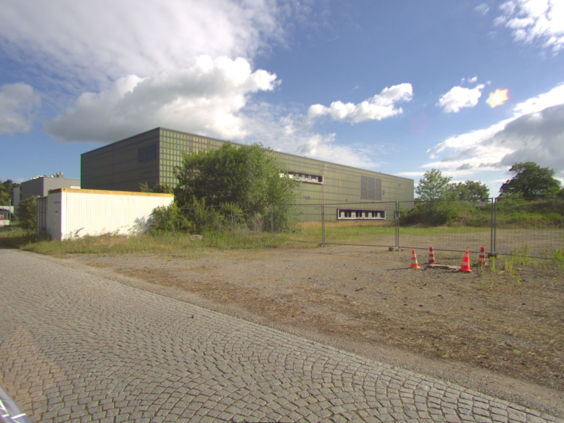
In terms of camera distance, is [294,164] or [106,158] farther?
[294,164]

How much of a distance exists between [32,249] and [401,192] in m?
75.5

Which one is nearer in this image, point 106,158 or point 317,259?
point 317,259

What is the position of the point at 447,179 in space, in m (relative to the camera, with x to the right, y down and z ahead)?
(22.87, -4.28, 49.65)

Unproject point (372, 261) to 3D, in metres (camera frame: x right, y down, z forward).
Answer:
(2.80, 1.51, 11.01)

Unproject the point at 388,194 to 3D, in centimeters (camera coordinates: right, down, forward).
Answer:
(2262, -364, 7554)

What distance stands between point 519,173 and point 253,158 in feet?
255

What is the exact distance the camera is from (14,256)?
498 inches

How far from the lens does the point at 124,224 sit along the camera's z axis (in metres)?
18.8

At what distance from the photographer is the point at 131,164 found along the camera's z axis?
39.9m

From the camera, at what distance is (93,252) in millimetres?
13800

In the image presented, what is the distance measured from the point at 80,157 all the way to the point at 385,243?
48838mm

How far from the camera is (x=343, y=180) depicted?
62.0 meters

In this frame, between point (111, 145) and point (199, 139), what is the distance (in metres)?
12.8

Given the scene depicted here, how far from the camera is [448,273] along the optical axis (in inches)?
339

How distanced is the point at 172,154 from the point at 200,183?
44.4ft

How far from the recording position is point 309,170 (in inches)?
2159

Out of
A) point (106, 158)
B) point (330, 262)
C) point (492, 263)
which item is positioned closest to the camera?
point (492, 263)

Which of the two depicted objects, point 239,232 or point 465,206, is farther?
point 465,206

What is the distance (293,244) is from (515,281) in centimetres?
974

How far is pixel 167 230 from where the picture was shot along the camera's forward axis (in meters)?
20.4

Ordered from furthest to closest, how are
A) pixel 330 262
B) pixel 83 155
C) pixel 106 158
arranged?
1. pixel 83 155
2. pixel 106 158
3. pixel 330 262

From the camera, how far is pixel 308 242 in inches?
710
